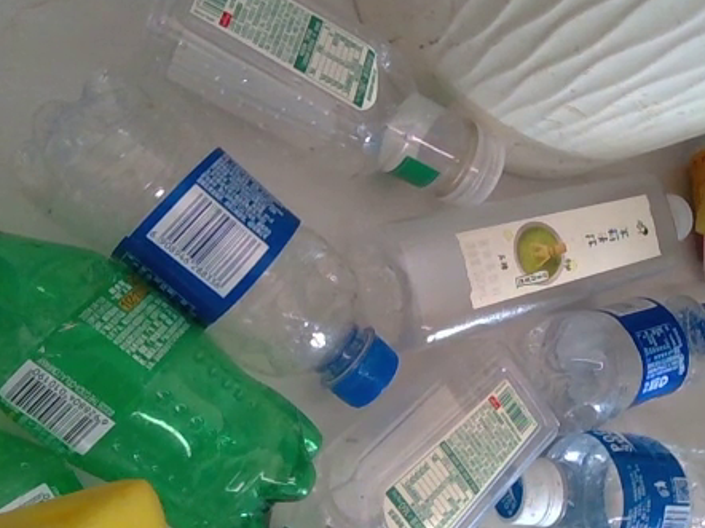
Starting at the camera, which would the arm touch after the shorter straight move, the white label seen at column 515, row 259 or the green bottle seen at column 75, row 346?
the green bottle

If the green bottle seen at column 75, row 346 and the blue label seen at column 217, row 230 traded places, would the blue label seen at column 217, row 230 end up to the left or right of the green bottle seen at column 75, row 346?
left

If a photographer sorted just the green bottle seen at column 75, row 346 and the white label seen at column 515, row 259 into near and far layers, would the green bottle seen at column 75, row 346 go in the foreground or the background?
the foreground

If the green bottle seen at column 75, row 346 were spun around to face directly away from the blue label seen at column 217, row 230, which side of the picture would it be facing, right or left?
left

Which side of the image has the white label seen at column 515, row 259 in it, right or left?
right

